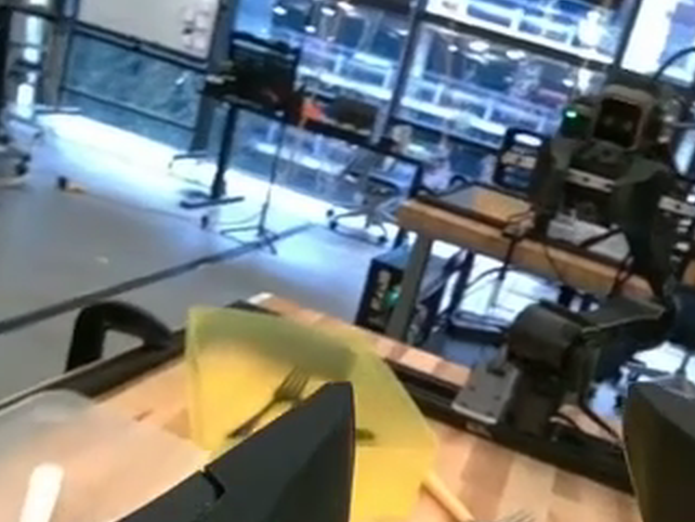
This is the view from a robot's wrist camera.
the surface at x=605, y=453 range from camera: 0.71 m.
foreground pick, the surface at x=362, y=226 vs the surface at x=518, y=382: The surface at x=518, y=382.
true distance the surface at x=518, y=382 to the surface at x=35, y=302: 2.39 m.
